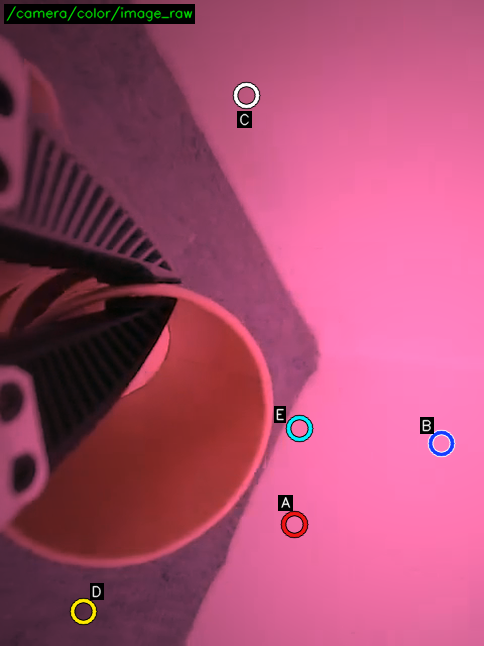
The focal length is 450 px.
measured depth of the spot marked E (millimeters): 627
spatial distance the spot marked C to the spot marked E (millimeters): 420
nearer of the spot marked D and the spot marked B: spot marked D
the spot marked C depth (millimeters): 395
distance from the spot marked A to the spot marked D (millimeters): 248
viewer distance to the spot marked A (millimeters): 540
